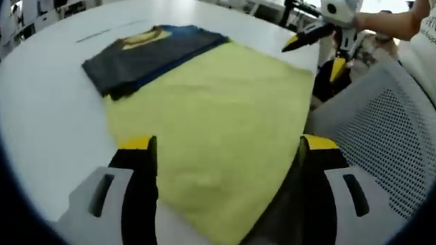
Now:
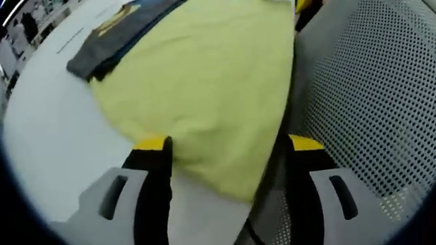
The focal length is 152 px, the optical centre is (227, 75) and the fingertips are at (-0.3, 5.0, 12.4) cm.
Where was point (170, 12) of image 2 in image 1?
[198, 55]
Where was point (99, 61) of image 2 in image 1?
[118, 81]
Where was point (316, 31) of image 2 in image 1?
[331, 112]
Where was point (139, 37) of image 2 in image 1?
[163, 71]
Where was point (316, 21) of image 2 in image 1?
[333, 102]
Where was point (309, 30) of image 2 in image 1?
[325, 110]
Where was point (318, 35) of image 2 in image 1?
[333, 117]
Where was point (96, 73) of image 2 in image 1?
[113, 92]
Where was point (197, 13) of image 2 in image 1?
[224, 65]
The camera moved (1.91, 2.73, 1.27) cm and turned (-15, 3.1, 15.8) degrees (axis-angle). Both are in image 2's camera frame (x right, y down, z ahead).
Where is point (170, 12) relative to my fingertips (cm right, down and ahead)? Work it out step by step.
Same point in image 1: (198, 55)
Lens distortion: too large to triangulate
Depth ≈ 27.6 cm
Right of the camera ≈ -11.5 cm
Down from the camera ≈ -12.8 cm
From the fingertips = (right, down, depth) - fingertips = (-11.5, -12.8, 27.6) - (-0.3, 5.0, 12.4) = (-11.2, -17.8, 15.2) cm
Is that point where the fingertips would close? no
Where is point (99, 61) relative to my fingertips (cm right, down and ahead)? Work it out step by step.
Same point in image 1: (118, 81)
Lens distortion: too large to triangulate
Depth ≈ 18.1 cm
Right of the camera ≈ -20.6 cm
Down from the camera ≈ -2.2 cm
From the fingertips = (right, down, depth) - fingertips = (-20.6, -2.2, 18.1) - (-0.3, 5.0, 12.4) = (-20.3, -7.2, 5.7) cm
Is that point where the fingertips would close? no
